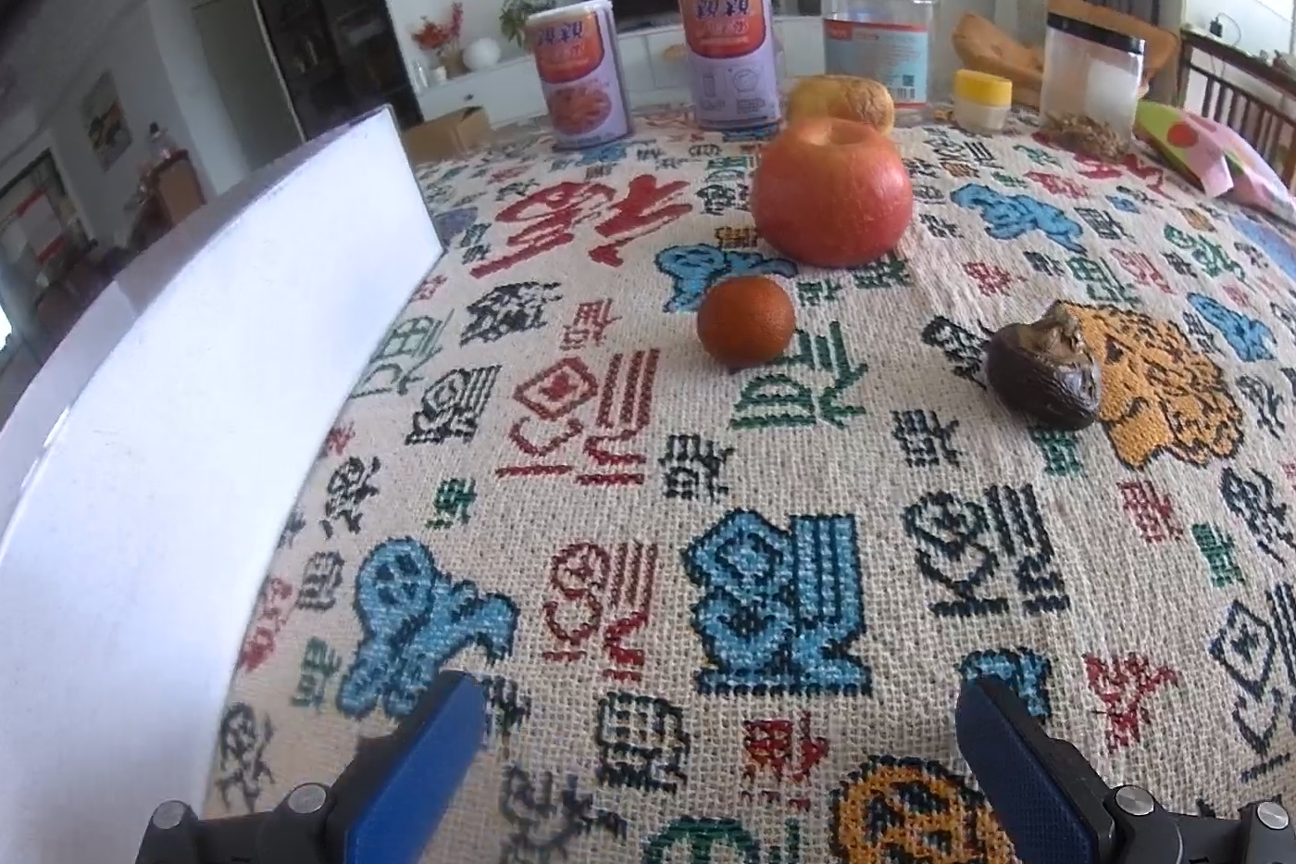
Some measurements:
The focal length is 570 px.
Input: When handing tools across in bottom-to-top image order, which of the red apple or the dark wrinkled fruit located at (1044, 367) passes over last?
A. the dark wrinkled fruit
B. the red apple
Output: B. the red apple
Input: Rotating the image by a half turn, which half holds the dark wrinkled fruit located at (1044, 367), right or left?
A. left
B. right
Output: A. left
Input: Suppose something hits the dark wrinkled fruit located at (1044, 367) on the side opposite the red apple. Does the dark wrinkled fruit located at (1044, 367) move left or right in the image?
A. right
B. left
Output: B. left
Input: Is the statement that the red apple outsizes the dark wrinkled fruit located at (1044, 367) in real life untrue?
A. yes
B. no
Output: B. no
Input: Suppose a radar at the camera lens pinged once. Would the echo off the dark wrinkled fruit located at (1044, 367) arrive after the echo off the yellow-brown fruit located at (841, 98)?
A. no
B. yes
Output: A. no
